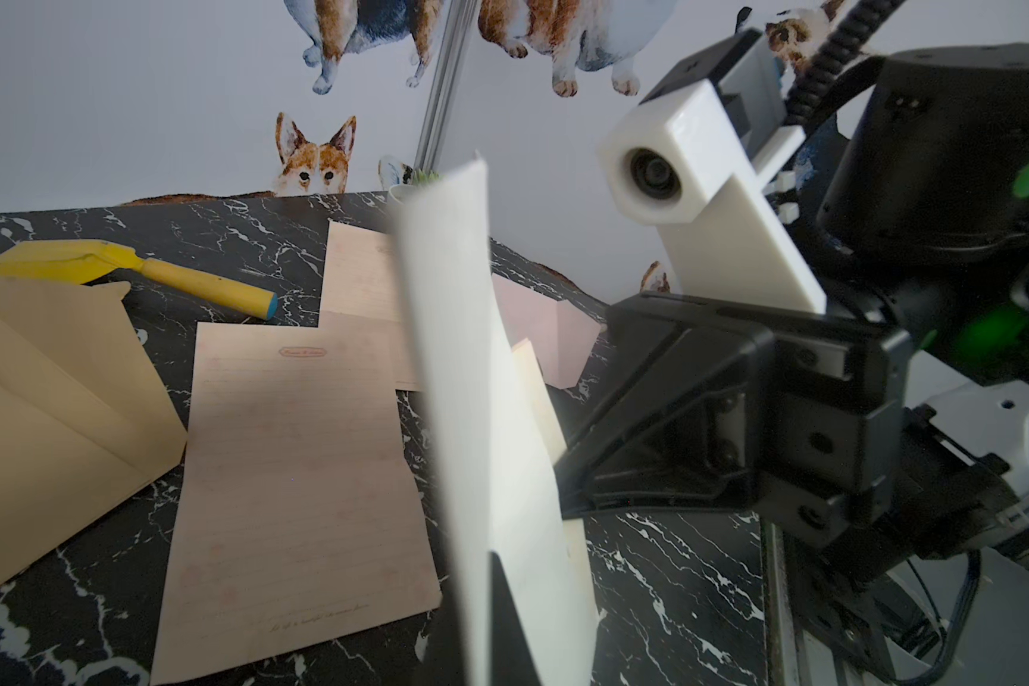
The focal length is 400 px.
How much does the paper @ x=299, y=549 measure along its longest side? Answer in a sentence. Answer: Physically, the paper @ x=299, y=549 is about 0.200 m in length.
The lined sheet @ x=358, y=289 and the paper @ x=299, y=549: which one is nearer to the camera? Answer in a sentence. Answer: Weighing the lined sheet @ x=358, y=289 against the paper @ x=299, y=549 for camera distance, the nearer is the paper.
